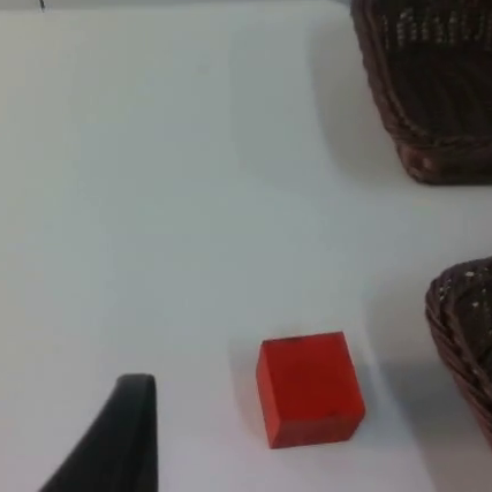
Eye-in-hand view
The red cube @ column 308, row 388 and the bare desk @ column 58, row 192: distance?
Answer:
24.7 centimetres
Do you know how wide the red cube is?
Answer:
5.9 centimetres
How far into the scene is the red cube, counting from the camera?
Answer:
39.1 centimetres
